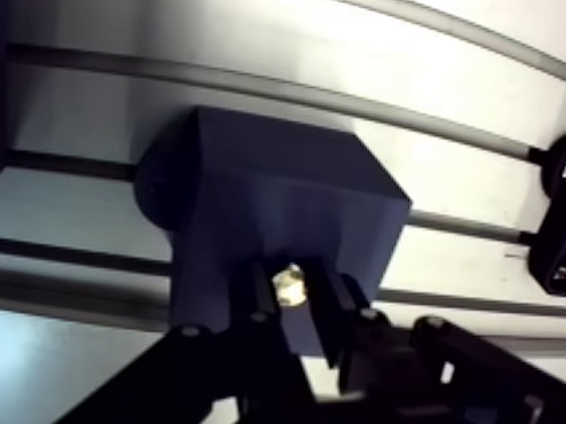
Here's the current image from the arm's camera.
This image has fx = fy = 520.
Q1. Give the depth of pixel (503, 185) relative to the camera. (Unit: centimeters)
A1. ~26.6 cm.

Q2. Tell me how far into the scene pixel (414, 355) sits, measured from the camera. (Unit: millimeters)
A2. ~114 mm.

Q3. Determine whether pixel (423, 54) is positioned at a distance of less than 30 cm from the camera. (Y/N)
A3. Y.

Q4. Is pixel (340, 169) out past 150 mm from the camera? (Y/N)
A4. Y.

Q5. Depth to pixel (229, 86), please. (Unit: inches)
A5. ~8.7 in.

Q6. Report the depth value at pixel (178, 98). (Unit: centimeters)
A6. ~21.5 cm.

